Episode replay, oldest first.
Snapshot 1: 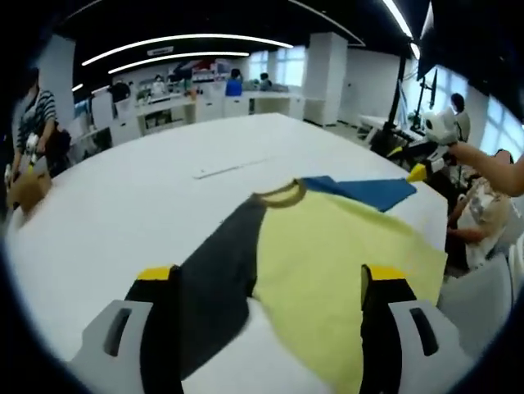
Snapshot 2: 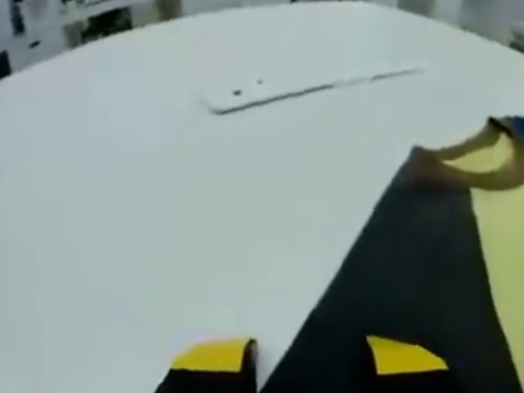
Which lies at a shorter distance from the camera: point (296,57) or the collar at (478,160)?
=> The collar at (478,160).
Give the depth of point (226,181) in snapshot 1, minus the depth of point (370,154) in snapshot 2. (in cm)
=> 20.0 cm.
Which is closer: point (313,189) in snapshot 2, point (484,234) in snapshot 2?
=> Point (484,234) in snapshot 2.
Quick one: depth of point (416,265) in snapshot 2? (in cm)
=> 14.0 cm.
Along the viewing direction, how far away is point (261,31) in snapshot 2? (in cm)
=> 51.9 cm.
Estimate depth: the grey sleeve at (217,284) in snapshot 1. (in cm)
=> 21.0 cm.
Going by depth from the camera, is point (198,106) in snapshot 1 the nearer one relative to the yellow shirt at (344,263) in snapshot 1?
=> No.
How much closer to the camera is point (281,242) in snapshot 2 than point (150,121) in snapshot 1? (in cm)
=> 329.7 cm.
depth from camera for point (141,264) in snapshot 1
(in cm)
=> 21.3 cm.
